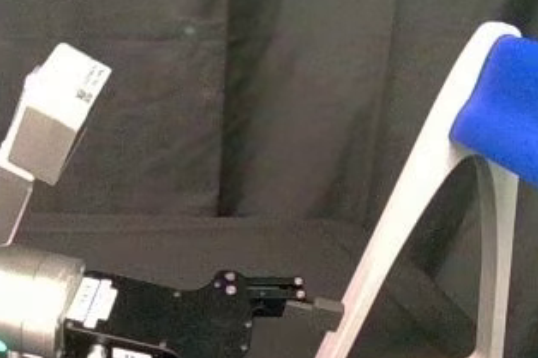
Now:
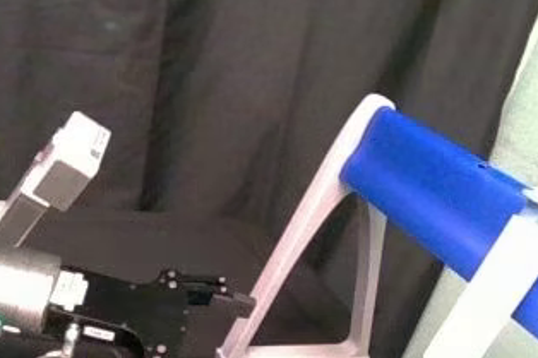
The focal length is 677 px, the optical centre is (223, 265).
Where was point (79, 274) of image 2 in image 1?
[107, 281]
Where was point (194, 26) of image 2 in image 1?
out of view
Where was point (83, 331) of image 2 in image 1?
[110, 355]
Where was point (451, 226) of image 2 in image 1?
out of view
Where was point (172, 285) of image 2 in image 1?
[230, 290]
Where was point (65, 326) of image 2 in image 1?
[88, 349]
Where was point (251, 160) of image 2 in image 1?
[342, 149]
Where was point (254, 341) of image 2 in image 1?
out of view
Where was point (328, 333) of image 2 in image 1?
[446, 347]
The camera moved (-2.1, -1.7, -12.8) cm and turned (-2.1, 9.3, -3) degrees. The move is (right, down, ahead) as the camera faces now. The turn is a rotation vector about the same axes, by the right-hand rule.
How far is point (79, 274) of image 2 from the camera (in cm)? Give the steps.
In image 1: (107, 281)
Lens distortion: small
With the camera's turn undone = (107, 281) rotated by (2.1, -9.3, 3) degrees = (-10, 247)
Disparity in x = -10 - 79 = -89 px
Pixels from centre = -10 - 223 = -233 px
Depth = (focal length * move right - pixels from centre * move ahead) / disparity = (677 * (-2.1) - (-233) * (-12.8)) / (-89) = (-1421.7 - 2982.4) / (-89) = -4404.1 / (-89) = 49.5 cm
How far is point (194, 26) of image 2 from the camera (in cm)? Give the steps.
In image 1: out of view, so can't triangulate
Depth: about 84.4 cm
